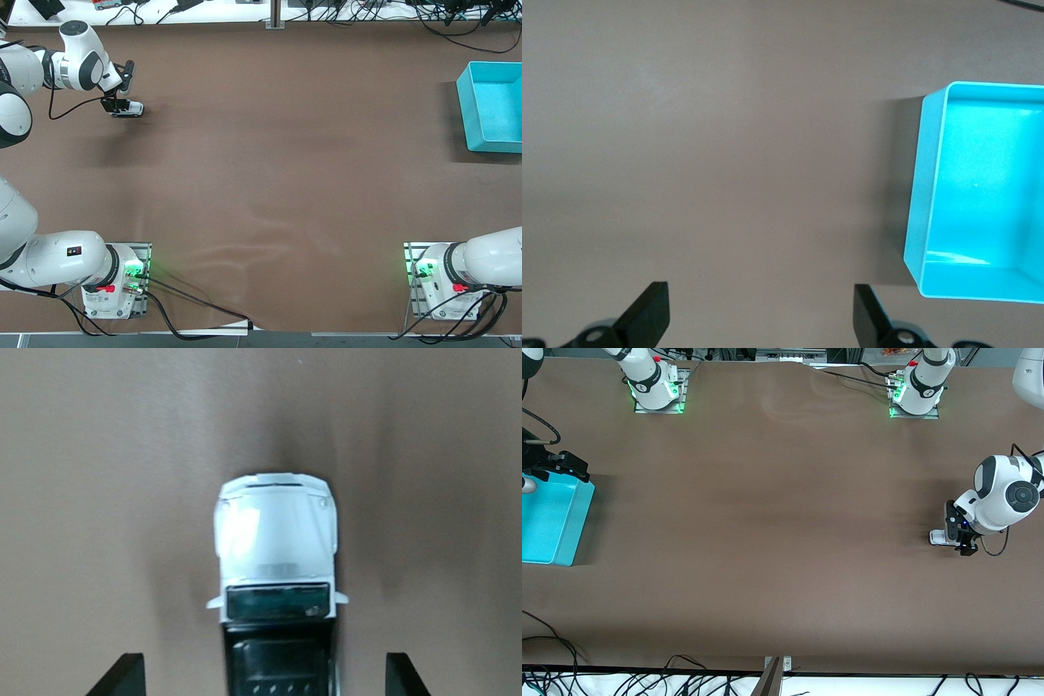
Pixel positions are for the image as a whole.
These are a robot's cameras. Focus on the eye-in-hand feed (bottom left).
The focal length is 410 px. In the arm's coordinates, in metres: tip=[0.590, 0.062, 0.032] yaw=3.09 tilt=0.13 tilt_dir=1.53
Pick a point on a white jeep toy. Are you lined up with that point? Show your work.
White jeep toy: pixel (275, 565)
Going straight down, the gripper lands at: (266, 661)
Error right in the image: about 0.004 m
Error up in the image: about 0.038 m
Image right, in the arm's axes = (cos(yaw), sin(yaw)) = (cos(3.09), sin(3.09)) = (-0.999, 0.052)
Image up, in the arm's axes = (-sin(yaw), cos(yaw)) = (-0.052, -0.999)
Move = error right * image right + error up * image up = 0.004 * (-0.999, 0.052) + 0.038 * (-0.052, -0.999) = (-0.006, -0.038) m
New position = tip + move = (0.590, 0.062) + (-0.006, -0.038) = (0.584, 0.024) m
Length of the move = sqrt((-0.006)^2 + (-0.038)^2) = 0.038 m
Lined up (within 0.02 m)? 0.038 >= 0.02, so no
